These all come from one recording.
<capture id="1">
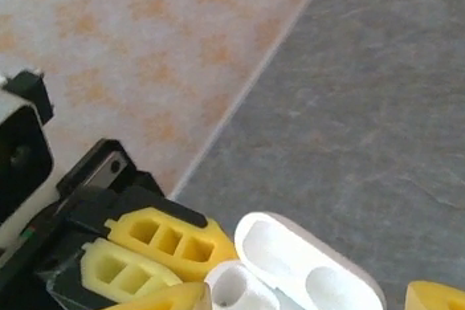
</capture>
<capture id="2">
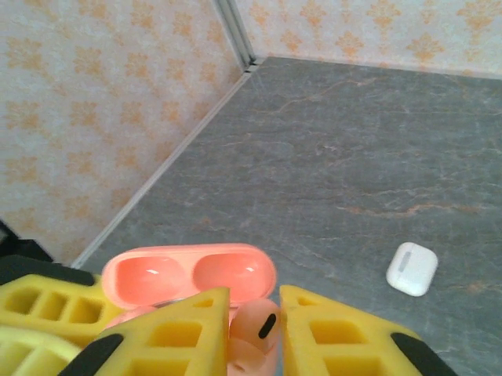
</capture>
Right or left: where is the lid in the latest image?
left

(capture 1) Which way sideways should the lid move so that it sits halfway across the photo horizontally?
left

